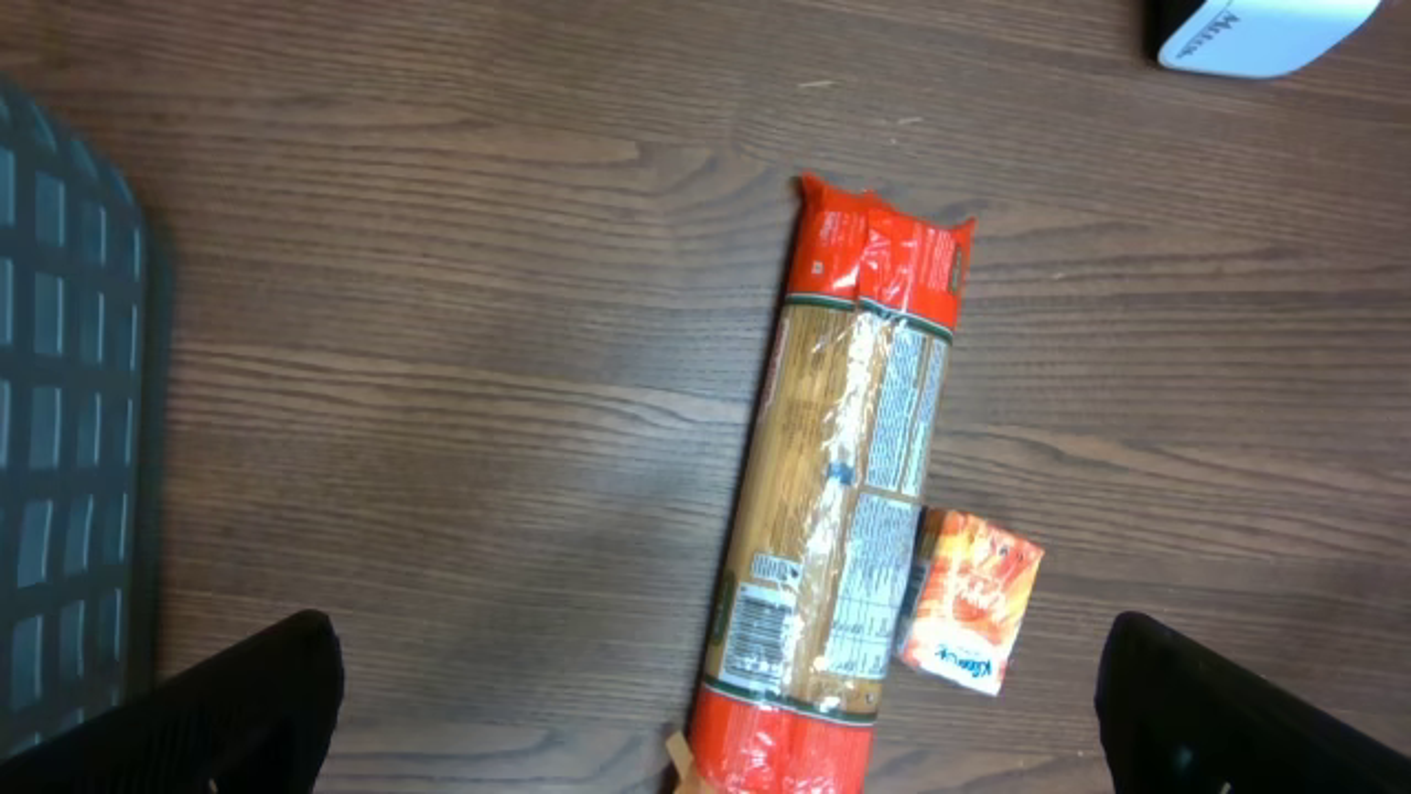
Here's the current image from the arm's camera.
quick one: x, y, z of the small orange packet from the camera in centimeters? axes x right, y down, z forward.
12.4, 7.6, 33.3
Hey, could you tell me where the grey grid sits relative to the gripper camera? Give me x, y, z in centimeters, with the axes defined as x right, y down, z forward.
-22.0, -6.2, 24.3
